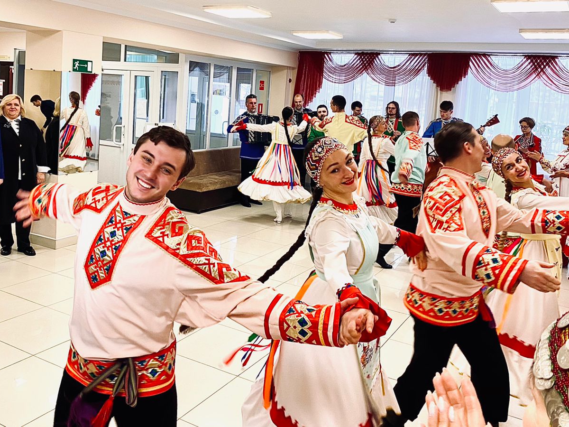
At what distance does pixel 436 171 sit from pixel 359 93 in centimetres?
845

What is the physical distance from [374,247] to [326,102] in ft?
31.8

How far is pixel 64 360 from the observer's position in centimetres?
353

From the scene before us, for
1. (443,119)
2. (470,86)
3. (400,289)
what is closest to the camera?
(400,289)

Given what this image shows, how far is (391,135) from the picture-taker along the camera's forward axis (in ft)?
27.4

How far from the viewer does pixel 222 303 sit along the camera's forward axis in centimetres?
182

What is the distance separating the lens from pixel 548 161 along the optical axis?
6531 mm

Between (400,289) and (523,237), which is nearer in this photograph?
(523,237)

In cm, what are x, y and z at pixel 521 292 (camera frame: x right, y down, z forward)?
(141, 47, 376)

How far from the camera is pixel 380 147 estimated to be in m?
6.83

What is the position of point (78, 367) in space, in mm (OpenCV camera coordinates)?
(-646, 485, 1899)

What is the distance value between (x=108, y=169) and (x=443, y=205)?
7.60 metres

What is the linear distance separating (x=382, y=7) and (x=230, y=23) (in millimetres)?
2573

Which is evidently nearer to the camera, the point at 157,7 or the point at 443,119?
the point at 157,7

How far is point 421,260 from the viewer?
2758mm

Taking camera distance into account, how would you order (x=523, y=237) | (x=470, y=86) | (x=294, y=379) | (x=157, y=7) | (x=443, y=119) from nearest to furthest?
(x=294, y=379), (x=523, y=237), (x=157, y=7), (x=443, y=119), (x=470, y=86)

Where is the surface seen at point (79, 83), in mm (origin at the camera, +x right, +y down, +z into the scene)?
(-1967, -1250, 5807)

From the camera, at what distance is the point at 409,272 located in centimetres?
611

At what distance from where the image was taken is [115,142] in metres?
9.60

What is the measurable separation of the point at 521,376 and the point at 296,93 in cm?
916

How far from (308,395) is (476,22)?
20.9 feet

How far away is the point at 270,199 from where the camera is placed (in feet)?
25.6

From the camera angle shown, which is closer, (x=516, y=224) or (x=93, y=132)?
(x=516, y=224)
